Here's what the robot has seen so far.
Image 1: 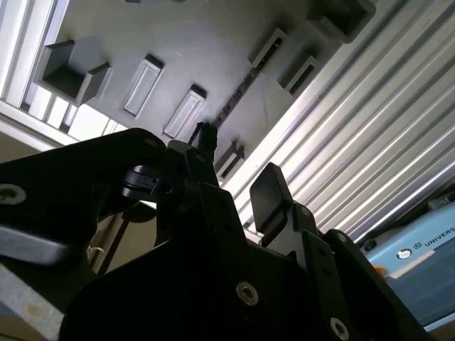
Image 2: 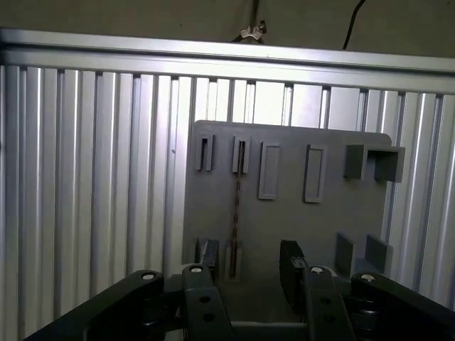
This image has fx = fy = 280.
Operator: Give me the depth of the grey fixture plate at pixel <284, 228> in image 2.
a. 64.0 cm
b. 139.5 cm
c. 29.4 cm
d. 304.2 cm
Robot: c. 29.4 cm
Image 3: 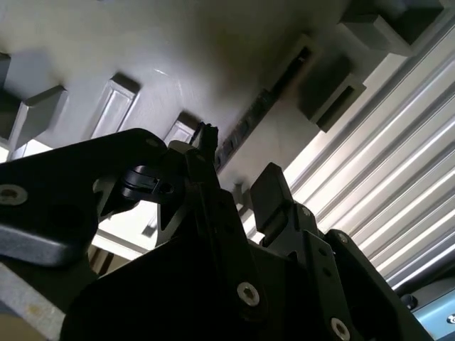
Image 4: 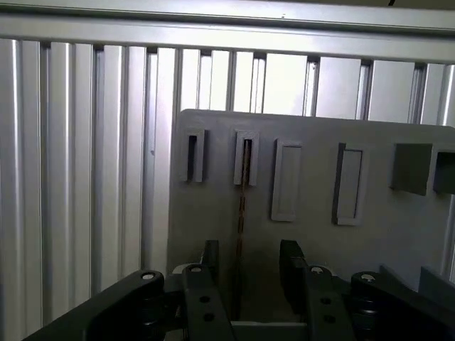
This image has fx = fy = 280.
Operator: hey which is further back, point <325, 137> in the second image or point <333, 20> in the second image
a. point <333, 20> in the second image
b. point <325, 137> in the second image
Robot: a. point <333, 20> in the second image
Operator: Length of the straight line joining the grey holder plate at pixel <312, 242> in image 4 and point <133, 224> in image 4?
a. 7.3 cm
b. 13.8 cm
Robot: b. 13.8 cm
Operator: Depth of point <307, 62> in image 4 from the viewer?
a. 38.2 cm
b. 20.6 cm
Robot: b. 20.6 cm
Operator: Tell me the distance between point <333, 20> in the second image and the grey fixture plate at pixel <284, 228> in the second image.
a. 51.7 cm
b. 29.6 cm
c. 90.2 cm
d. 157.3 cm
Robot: c. 90.2 cm
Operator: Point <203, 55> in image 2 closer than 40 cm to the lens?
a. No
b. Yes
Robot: b. Yes
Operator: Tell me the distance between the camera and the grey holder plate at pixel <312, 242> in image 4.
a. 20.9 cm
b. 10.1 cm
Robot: a. 20.9 cm
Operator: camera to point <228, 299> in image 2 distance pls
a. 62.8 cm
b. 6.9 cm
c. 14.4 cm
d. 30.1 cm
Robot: d. 30.1 cm
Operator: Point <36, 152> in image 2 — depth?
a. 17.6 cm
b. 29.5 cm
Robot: b. 29.5 cm
